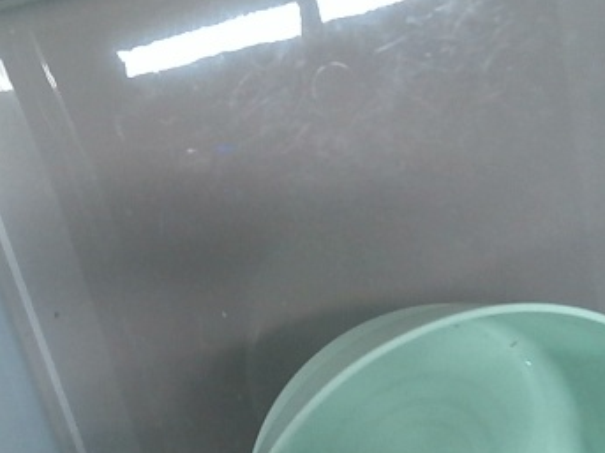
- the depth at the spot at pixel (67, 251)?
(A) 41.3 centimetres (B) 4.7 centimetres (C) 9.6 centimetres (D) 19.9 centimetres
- D
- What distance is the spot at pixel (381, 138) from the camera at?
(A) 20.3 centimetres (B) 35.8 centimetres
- A
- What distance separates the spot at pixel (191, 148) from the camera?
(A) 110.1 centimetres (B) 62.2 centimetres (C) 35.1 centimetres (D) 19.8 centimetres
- D
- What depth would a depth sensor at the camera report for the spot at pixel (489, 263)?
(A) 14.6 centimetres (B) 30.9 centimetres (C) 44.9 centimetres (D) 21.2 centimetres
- D
